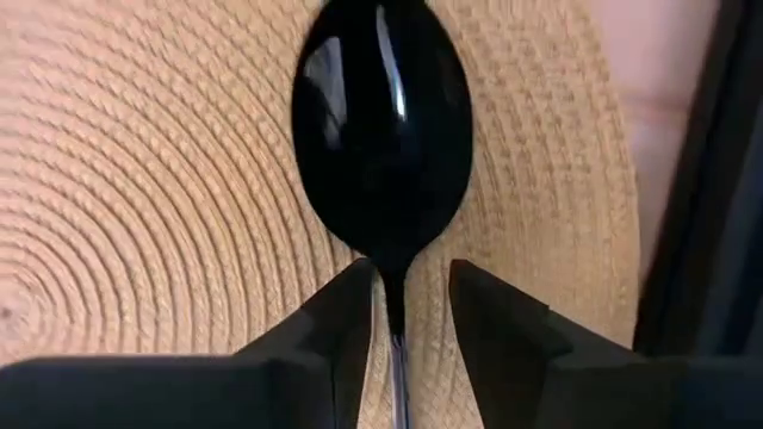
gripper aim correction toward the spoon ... Left: 1.0 cm, up: 4.9 cm.
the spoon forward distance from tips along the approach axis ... 1.0 cm.
